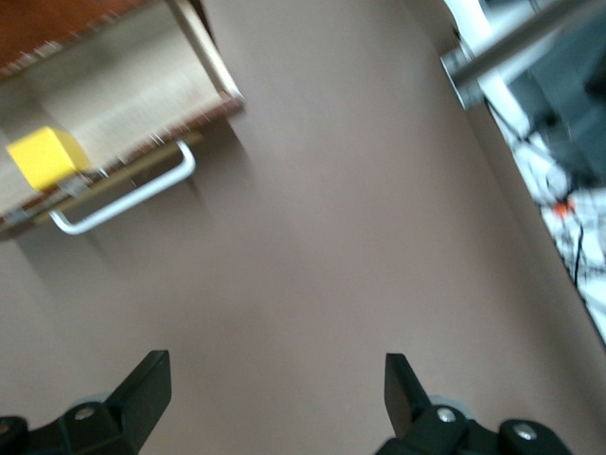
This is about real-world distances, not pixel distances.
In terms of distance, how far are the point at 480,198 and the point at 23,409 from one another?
0.797m

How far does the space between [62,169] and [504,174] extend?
63.7 centimetres

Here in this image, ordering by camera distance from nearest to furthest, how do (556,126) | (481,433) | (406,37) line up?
(481,433) → (556,126) → (406,37)

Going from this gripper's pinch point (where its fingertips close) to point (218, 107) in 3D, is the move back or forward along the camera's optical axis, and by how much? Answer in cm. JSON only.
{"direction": "forward", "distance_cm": 21.5}

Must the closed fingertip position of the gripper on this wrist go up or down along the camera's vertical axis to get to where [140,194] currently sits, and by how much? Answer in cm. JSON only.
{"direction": "up", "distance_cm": 9.8}

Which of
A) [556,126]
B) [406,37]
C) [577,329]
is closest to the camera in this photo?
[556,126]

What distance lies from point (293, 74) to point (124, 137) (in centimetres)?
27.5

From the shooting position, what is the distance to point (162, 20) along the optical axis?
1.387ft

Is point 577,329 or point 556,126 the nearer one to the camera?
point 556,126

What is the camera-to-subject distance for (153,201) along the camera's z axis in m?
0.558

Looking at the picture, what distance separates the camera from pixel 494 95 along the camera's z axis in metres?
0.539

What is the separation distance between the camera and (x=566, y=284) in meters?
0.641

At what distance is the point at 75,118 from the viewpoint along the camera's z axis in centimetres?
42.2

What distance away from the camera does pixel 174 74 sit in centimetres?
43.1

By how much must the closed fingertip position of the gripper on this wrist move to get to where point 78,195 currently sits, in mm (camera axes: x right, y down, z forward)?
(-236, -96, 230)

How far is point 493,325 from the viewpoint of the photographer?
62.9cm

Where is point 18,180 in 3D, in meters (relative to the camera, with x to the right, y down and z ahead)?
(-0.332, -0.056, 0.420)

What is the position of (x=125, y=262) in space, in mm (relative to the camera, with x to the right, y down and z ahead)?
(-276, 51, 559)

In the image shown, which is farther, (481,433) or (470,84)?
(470,84)

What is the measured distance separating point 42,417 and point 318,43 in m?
0.720

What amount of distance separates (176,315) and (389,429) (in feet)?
1.326

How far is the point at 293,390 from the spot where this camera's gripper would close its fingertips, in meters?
0.478

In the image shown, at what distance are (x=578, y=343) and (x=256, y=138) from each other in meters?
0.665

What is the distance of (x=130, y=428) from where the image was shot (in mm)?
115

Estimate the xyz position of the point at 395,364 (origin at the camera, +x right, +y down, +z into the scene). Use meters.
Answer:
(0.033, 0.050, 0.134)

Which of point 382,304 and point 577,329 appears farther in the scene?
point 577,329

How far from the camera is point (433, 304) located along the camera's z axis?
24.22 inches
